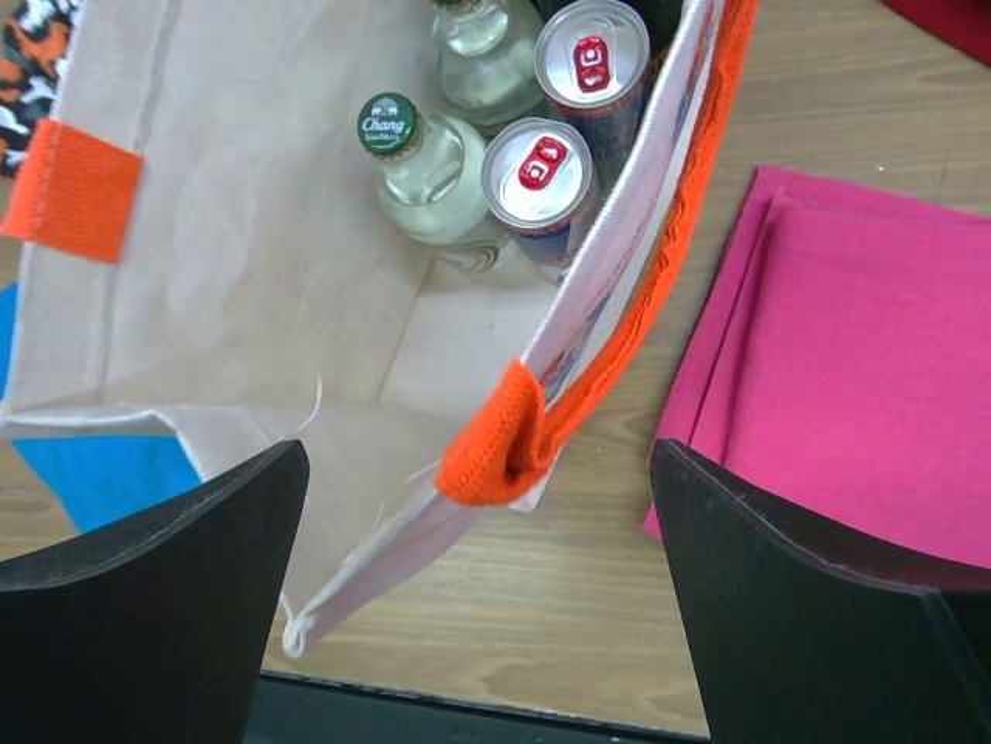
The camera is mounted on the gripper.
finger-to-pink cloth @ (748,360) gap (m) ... 0.239
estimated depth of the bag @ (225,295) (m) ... 0.268
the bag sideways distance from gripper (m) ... left by 0.115
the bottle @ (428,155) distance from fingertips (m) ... 0.172
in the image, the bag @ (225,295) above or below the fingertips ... above
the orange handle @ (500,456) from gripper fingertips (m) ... 0.007
